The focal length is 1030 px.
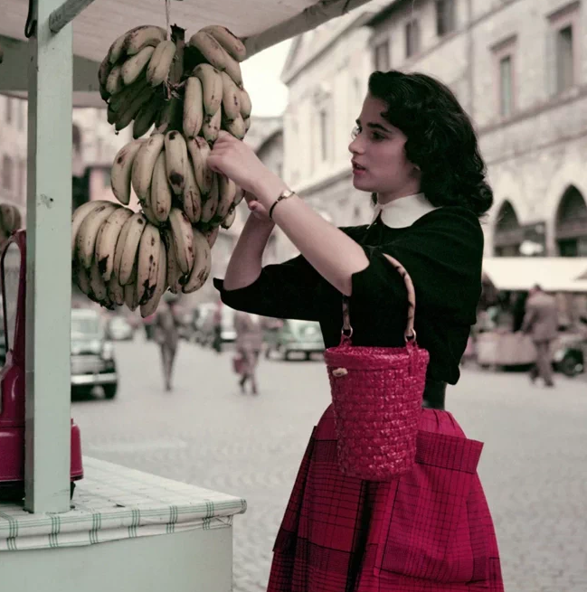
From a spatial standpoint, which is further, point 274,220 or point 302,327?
point 302,327

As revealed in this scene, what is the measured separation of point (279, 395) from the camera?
1683 cm

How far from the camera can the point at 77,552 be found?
2.34 metres

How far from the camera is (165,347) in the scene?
18.1 meters

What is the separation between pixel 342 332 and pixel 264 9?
2.15 m

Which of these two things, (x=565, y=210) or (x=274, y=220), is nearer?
(x=274, y=220)

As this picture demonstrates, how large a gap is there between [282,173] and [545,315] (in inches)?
1270

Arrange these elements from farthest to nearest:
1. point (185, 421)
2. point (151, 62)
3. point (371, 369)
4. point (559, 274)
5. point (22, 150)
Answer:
point (22, 150) > point (559, 274) > point (185, 421) > point (151, 62) > point (371, 369)

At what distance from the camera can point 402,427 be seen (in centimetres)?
202

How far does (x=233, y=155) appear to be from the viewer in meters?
2.27

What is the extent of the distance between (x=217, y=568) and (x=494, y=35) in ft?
84.9

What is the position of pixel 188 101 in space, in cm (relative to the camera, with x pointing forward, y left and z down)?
(240, 24, -45)

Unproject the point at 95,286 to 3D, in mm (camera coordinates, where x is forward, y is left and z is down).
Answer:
(2562, 492, -22)

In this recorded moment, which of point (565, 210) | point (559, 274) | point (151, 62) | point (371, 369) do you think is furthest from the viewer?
point (565, 210)

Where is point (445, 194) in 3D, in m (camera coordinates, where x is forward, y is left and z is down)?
(2.29, -0.34, -0.23)

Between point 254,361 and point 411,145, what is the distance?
585 inches

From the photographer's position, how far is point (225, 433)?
461 inches

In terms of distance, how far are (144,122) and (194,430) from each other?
31.6 ft

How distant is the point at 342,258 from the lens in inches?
79.6

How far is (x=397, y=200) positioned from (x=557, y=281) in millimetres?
18245

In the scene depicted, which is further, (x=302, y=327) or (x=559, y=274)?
(x=302, y=327)

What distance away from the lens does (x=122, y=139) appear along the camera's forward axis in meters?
68.6

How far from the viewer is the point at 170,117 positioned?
249 cm
